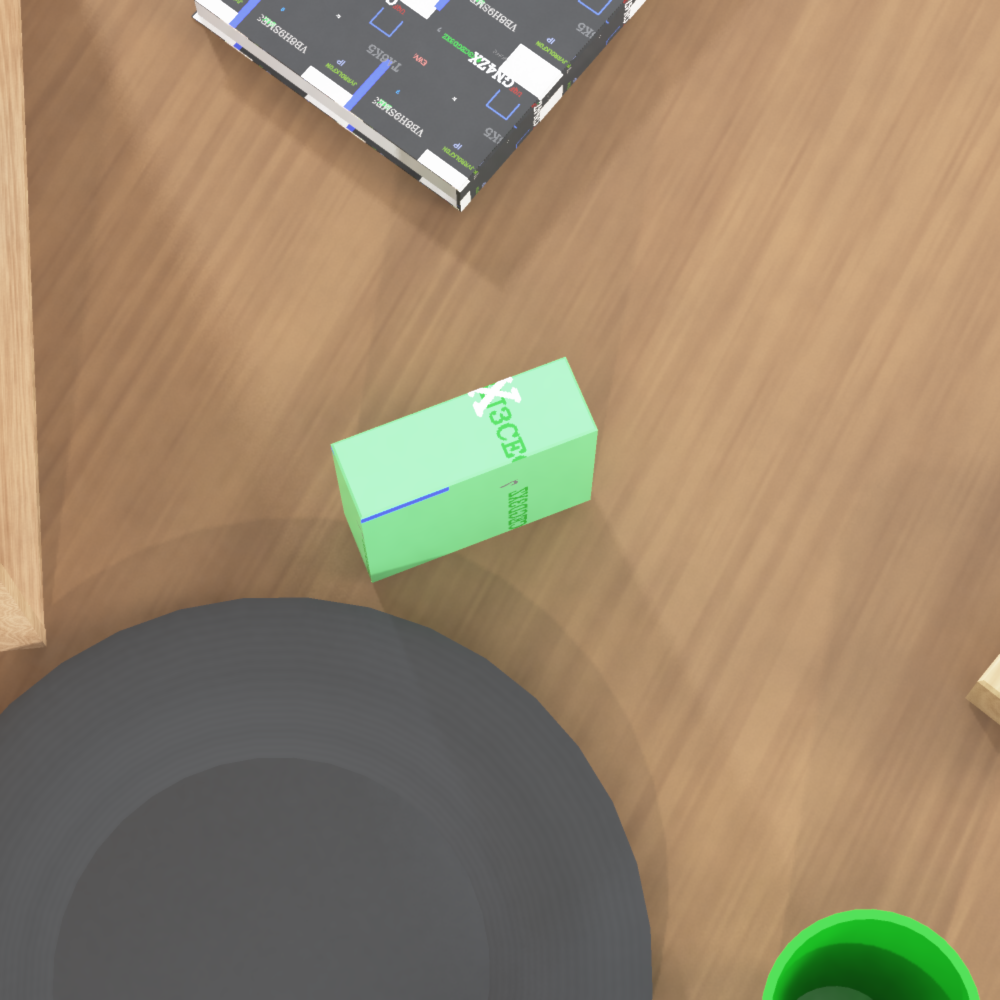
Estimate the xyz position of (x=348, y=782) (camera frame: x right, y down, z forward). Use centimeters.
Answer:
(-5.2, 9.8, 83.9)

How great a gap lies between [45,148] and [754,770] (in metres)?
0.354

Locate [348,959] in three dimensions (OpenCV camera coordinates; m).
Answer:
(-0.051, 0.155, 0.819)

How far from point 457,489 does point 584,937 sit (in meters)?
0.156

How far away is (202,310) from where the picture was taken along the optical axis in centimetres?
89.9

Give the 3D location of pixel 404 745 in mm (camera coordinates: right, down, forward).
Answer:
(-33, 85, 838)

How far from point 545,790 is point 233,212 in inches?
9.90

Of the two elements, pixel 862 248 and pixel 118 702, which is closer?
pixel 118 702

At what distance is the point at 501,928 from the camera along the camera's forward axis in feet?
2.693

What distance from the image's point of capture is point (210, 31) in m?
0.936

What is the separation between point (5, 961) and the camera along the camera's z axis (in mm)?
815

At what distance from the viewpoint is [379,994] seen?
0.816m

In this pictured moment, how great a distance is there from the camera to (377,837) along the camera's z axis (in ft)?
2.731

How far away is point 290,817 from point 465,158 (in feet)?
0.824

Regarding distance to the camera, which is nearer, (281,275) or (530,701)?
(530,701)

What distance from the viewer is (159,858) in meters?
0.830

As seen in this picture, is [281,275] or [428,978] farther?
[281,275]

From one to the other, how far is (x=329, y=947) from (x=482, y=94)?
1.046 ft

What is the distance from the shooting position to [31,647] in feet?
2.811

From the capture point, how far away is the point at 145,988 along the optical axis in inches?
32.14

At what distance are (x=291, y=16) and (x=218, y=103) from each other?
43 mm
